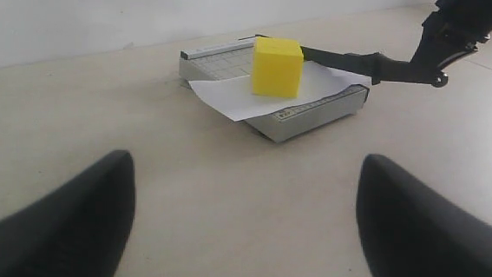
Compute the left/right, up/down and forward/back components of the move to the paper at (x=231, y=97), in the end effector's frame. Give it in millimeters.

17 millimeters left; 132 millimeters down; 394 millimeters forward

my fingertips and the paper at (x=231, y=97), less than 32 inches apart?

Yes

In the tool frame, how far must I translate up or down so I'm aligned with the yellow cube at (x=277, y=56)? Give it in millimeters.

81 millimeters down

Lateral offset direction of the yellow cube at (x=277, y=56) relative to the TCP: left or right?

Right

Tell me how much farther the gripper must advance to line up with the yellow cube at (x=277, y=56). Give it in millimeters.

405 millimeters

